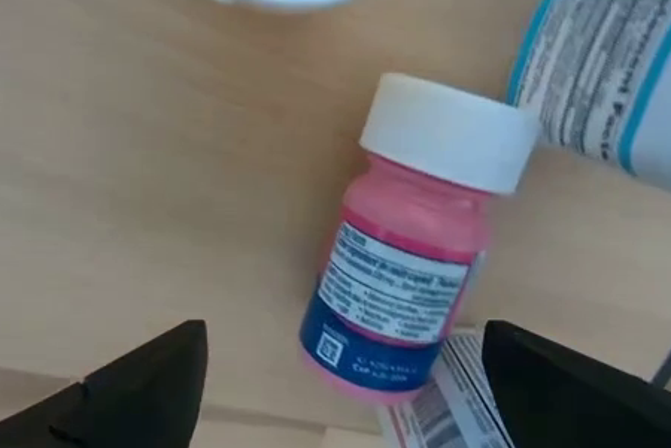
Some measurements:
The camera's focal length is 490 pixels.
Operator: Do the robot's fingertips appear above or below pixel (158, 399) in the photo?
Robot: above
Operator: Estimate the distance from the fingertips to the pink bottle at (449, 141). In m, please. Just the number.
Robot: 0.048
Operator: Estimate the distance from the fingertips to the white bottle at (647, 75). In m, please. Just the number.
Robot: 0.076
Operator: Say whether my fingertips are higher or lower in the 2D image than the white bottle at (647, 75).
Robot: lower
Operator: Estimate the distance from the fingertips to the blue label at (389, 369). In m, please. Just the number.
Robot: 0.018
